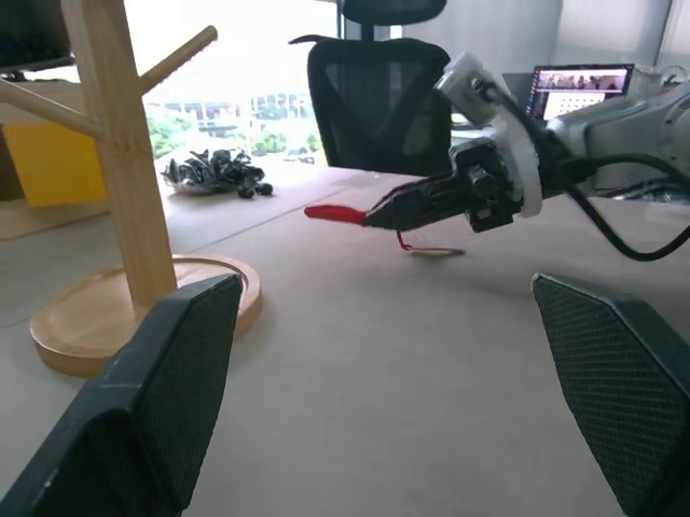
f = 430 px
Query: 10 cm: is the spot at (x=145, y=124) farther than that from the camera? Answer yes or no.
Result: yes
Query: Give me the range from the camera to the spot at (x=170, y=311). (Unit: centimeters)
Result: 7.3 cm
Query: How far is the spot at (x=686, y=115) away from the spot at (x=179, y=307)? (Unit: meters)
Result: 0.318 m
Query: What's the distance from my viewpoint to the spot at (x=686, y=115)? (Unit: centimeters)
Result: 25.9 cm
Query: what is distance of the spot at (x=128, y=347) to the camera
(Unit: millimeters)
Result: 66 mm
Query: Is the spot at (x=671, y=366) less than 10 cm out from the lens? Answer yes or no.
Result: yes
